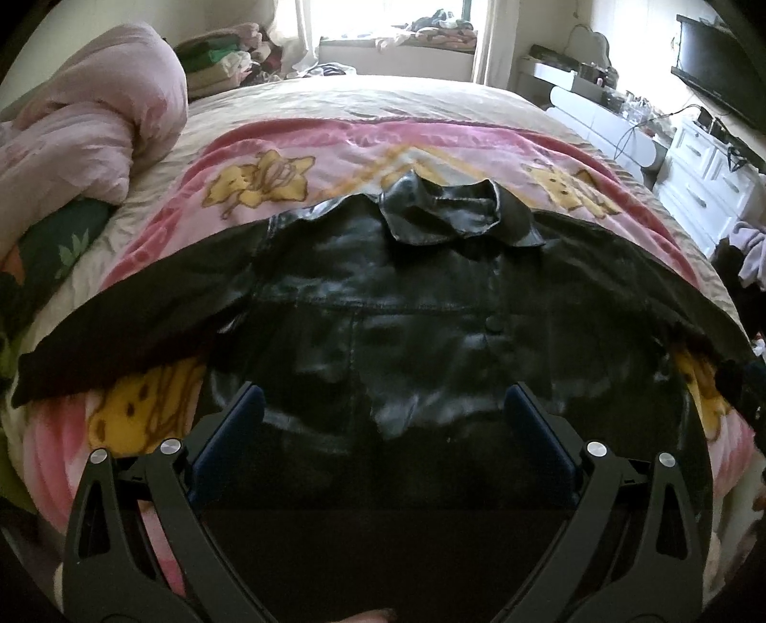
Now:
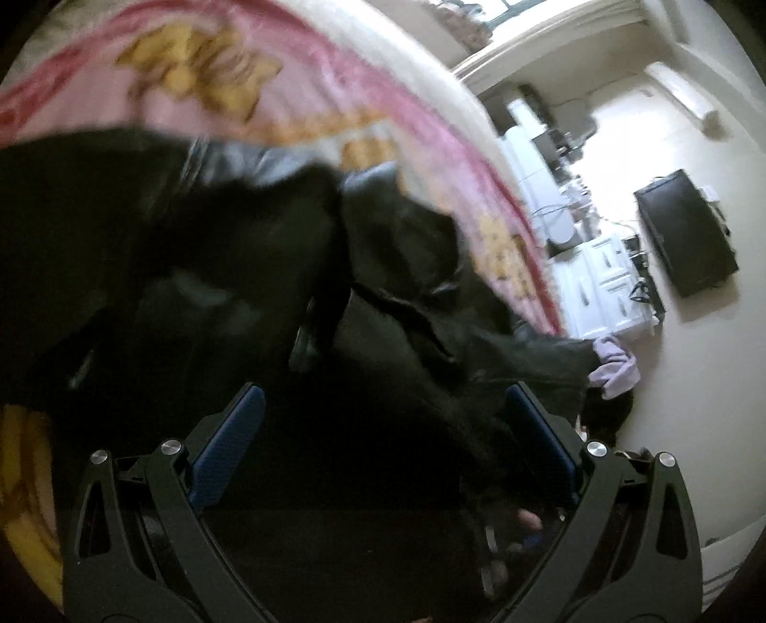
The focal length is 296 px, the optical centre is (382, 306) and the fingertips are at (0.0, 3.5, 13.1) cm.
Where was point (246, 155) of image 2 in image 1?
[303, 208]
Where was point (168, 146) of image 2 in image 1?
[256, 224]
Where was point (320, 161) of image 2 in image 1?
[361, 193]
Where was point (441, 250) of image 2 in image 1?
[489, 208]
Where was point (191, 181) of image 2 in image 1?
[273, 231]
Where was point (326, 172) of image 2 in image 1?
[364, 195]
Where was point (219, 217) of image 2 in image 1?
[299, 242]
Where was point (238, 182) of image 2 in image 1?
[301, 219]
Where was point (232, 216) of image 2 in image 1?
[307, 239]
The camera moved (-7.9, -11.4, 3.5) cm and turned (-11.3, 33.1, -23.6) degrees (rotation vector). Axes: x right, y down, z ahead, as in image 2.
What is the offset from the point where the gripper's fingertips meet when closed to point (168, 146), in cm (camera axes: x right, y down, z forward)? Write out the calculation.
In image 1: (256, 224)
Lens distortion: too large to triangulate
Depth by eye ≈ 11.9 cm
Right of the camera ≈ -12.4 cm
Down from the camera ≈ -9.2 cm
Offset = (right, down, depth) - fingertips = (-12.4, -9.2, 11.9) - (0.0, 3.5, 13.1) = (-12.4, -12.7, -1.2) cm
Would the fingertips close on that exact spot? no
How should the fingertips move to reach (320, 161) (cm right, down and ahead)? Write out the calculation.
In image 1: (361, 193)
Lens distortion: significant, but it mostly cancels in the depth
With the camera's turn undone = (361, 193) rotated by (11.3, -33.1, 23.6) degrees = (234, 48)
Disparity in y = 48 - 161 = -113 px
Pixels from centre = 48 - 306 = -258 px
Depth = (focal length · move down - pixels from centre · move ahead) / disparity = (296 · (-11.4) - (-258) · 3.5) / (-113) = (-3374.4 - (-903)) / (-113) = -2471.4 / (-113) = 21.9 cm
Right of the camera ≈ -5.1 cm
Down from the camera ≈ -11.9 cm
Offset = (right, down, depth) - fingertips = (-5.1, -11.9, 21.9) - (0.0, 3.5, 13.1) = (-5.1, -15.4, 8.8) cm
Would the fingertips close on that exact spot? no
